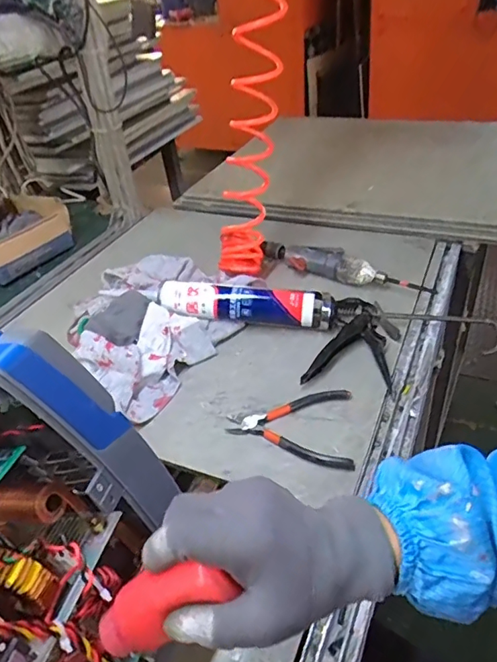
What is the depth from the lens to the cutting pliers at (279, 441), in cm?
58.6
